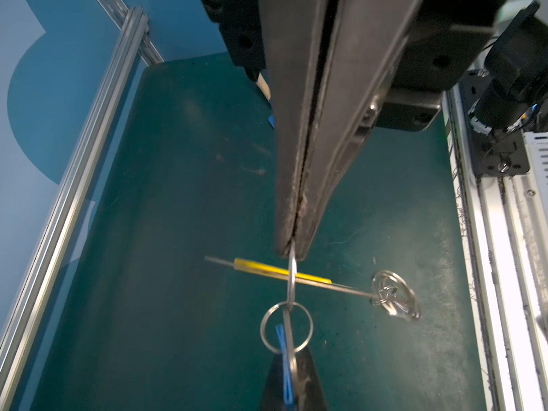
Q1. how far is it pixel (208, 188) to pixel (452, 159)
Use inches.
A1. 17.5 in.

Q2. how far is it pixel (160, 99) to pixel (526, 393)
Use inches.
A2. 32.6 in.

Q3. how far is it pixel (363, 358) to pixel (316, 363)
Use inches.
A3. 2.6 in.

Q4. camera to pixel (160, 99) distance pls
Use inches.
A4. 23.9 in.

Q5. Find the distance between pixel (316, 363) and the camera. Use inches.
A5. 12.4 in.

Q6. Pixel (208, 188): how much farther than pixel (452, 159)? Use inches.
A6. 4.0 in.

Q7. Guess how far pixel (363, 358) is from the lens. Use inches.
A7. 11.9 in.

